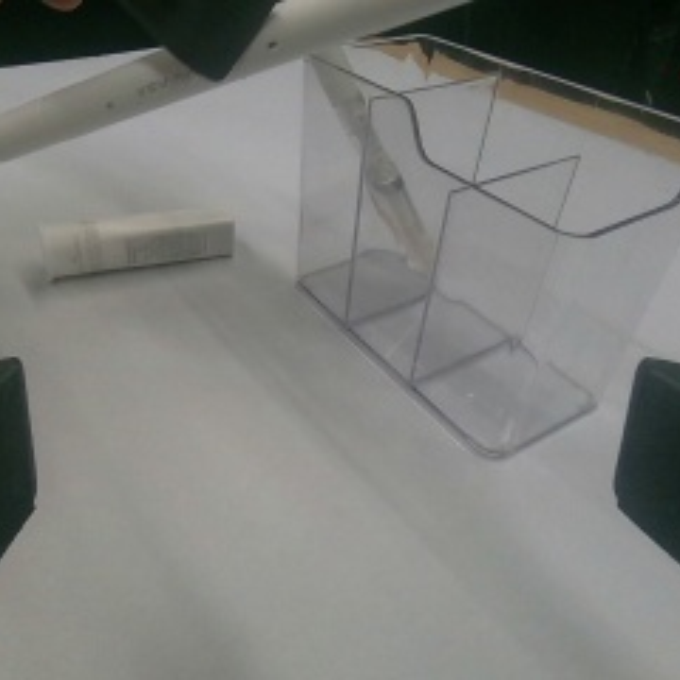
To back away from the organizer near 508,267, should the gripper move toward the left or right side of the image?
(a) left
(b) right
a
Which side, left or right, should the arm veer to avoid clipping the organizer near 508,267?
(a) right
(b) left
b
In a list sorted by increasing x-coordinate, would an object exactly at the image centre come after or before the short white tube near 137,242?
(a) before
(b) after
b
